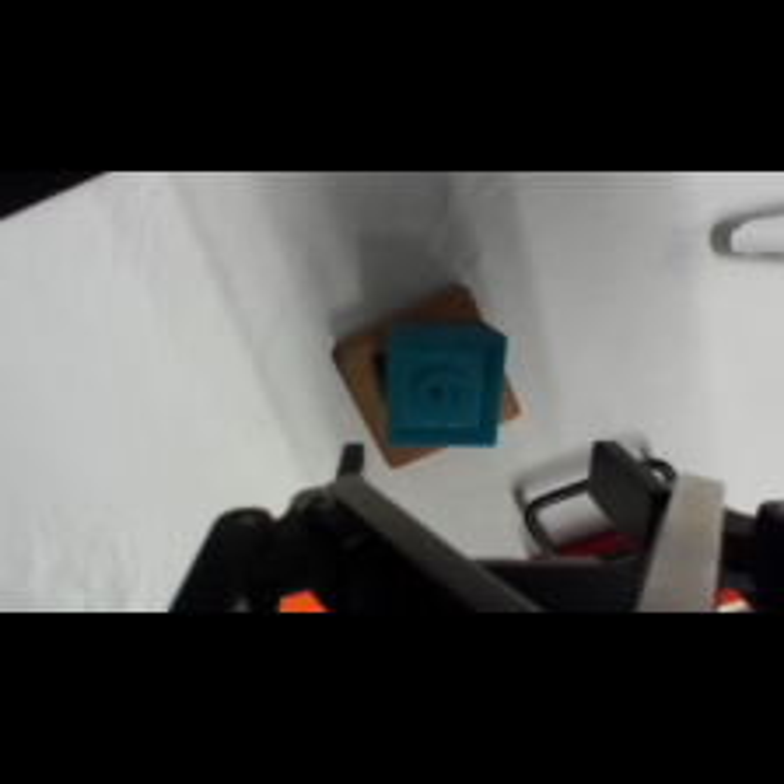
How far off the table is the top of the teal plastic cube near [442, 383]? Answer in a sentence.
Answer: Measured up from the table, the highest point of the teal plastic cube near [442, 383] is at 9.0 cm.
